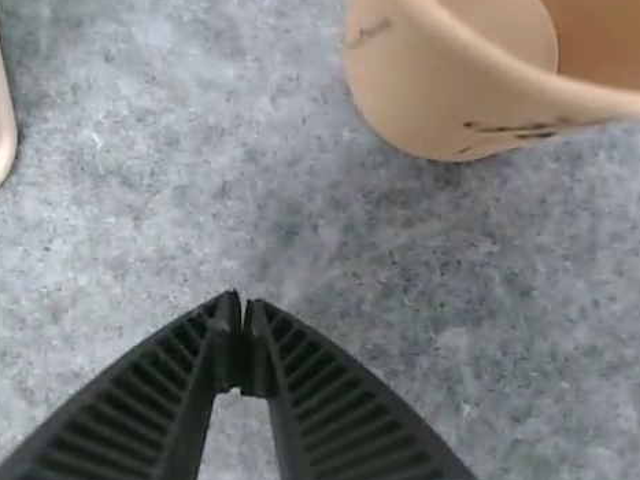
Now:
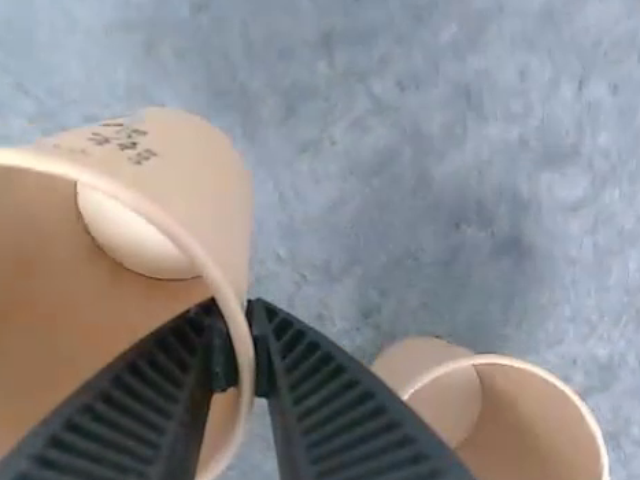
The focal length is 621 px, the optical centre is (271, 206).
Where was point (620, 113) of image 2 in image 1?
out of view
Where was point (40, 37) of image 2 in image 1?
out of view
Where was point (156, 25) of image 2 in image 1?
out of view
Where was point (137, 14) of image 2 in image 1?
out of view
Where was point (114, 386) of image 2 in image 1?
on the gripper
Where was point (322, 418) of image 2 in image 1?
on the gripper
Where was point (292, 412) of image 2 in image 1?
on the gripper
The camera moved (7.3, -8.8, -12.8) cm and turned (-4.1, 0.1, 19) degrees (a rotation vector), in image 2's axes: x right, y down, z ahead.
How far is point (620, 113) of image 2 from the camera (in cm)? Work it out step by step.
Same point in image 1: out of view, so can't triangulate
Depth: about 27.5 cm
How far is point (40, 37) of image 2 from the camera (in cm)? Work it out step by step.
Same point in image 1: out of view, so can't triangulate
Depth: about 28.4 cm
